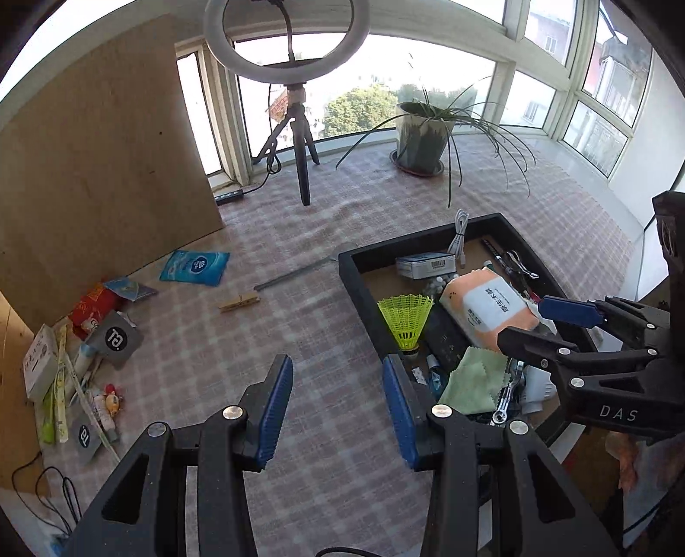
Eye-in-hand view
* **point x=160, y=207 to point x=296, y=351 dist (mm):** 321
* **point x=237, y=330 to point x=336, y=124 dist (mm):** 534
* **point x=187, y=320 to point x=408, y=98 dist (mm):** 745
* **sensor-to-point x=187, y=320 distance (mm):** 333
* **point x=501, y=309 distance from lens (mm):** 263
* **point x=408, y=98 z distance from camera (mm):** 602
